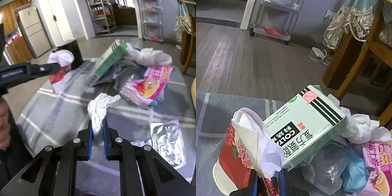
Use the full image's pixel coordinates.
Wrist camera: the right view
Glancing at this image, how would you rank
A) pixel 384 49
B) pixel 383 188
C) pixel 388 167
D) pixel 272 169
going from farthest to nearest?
pixel 384 49 > pixel 388 167 > pixel 383 188 > pixel 272 169

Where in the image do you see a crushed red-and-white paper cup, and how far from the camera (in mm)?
[238, 163], 122 mm

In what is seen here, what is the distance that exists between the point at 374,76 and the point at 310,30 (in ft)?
2.353

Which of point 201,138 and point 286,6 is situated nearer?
point 201,138

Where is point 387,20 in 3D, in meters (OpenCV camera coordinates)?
(0.390, -0.330, 0.659)

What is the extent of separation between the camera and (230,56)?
1043mm

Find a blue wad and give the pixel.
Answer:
(355, 175)

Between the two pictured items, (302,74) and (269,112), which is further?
(302,74)

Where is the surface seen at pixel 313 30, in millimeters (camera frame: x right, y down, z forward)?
(195, -653, 1707)

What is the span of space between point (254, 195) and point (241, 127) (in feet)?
0.149

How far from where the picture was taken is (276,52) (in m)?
1.338

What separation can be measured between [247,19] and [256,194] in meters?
1.733

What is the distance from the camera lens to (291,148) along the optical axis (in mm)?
203

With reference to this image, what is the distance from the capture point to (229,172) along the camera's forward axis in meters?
0.130

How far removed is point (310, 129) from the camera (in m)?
0.210

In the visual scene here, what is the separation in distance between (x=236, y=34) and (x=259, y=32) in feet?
0.669

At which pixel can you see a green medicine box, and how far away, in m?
(308, 126), 0.213 m

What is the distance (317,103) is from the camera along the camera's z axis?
0.230 meters

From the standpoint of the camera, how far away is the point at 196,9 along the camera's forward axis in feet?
6.378

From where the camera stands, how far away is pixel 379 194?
0.177m
